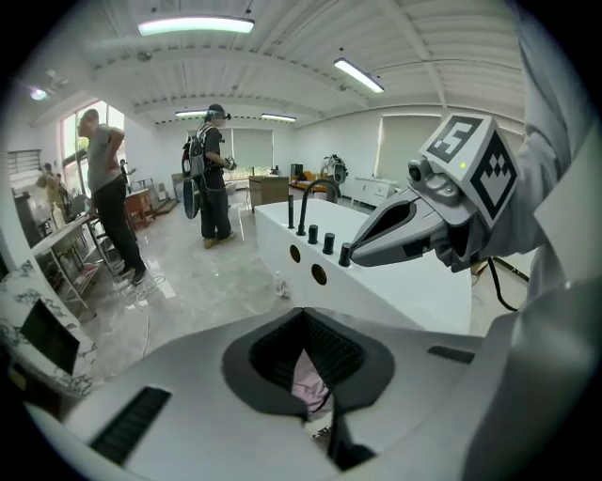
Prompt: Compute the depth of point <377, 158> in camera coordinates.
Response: 327.5 centimeters.

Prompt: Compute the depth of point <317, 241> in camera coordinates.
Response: 67.3 centimeters.

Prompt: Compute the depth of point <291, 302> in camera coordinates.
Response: 103.2 centimeters.

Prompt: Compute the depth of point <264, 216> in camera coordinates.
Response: 105.1 centimeters.

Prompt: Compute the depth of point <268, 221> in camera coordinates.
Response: 100.3 centimeters.

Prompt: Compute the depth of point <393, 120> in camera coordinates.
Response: 259.9 centimeters.

